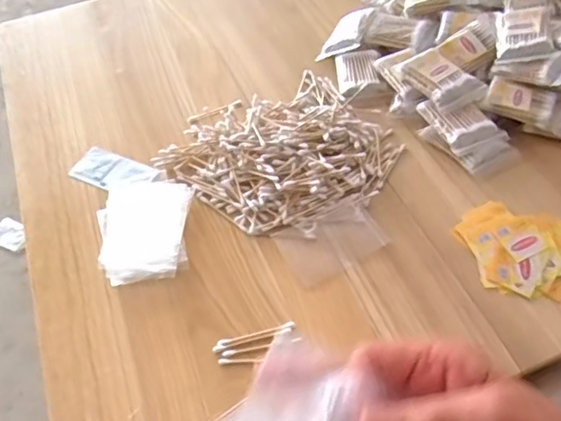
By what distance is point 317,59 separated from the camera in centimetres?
75.3

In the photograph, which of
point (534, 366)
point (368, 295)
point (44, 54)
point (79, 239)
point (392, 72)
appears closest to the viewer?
point (534, 366)

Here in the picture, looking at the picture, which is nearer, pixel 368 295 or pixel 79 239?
pixel 368 295

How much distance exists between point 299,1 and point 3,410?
2.815ft

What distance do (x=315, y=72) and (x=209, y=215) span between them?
0.25 metres

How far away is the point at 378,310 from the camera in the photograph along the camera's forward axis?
52.9 centimetres

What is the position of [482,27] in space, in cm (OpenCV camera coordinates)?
(24.1, -21.7, 67.7)

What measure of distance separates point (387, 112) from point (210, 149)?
0.21m

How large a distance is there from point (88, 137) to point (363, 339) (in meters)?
0.42

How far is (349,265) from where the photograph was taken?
0.56 metres

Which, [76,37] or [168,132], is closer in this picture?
[168,132]

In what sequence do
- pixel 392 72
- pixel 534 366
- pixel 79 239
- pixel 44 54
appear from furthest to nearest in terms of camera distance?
pixel 44 54
pixel 392 72
pixel 79 239
pixel 534 366

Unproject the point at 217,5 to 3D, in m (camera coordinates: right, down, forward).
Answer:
(-0.095, -0.312, 0.865)

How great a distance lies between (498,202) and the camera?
58.9cm

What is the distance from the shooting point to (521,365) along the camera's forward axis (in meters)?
0.48

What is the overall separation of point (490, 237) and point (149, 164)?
0.38 meters

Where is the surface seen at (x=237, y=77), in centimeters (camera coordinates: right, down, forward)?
(-5.7, -17.7, 75.5)

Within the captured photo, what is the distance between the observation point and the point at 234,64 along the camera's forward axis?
30.25 inches

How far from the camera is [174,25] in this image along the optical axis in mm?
838

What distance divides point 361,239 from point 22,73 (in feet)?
1.74

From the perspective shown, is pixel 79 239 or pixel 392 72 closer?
pixel 79 239

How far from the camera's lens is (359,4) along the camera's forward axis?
32.73 inches

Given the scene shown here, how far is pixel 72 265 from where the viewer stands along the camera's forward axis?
23.07 inches
